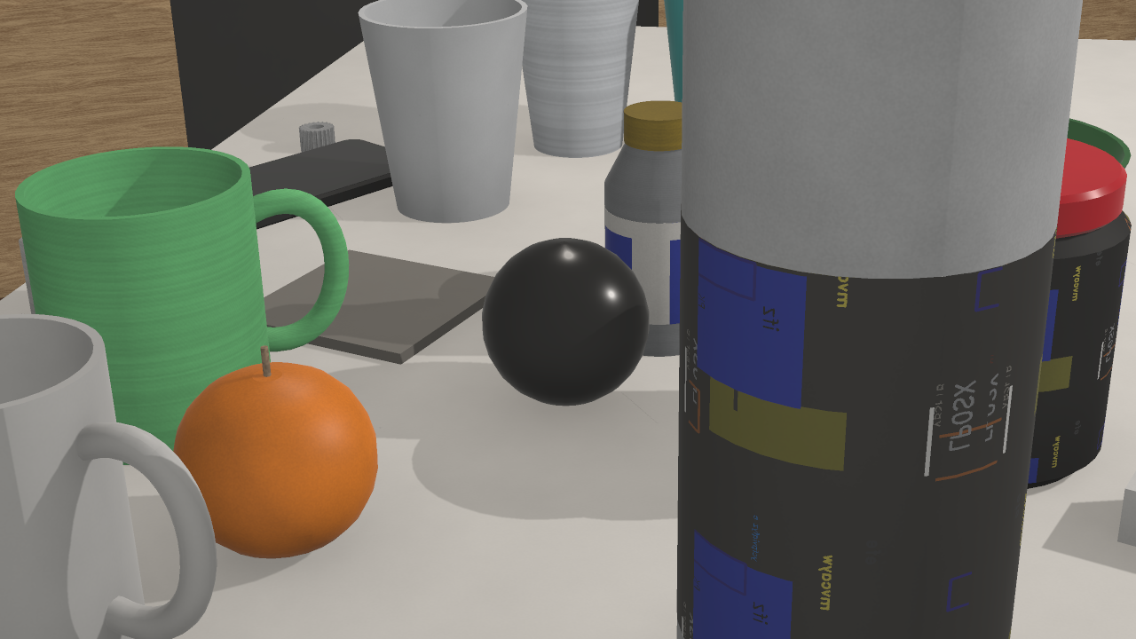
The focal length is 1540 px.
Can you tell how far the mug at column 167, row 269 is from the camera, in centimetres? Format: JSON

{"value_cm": 55.3}

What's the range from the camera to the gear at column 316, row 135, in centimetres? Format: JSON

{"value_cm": 92.8}

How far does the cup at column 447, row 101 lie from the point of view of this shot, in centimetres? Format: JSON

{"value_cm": 78.2}

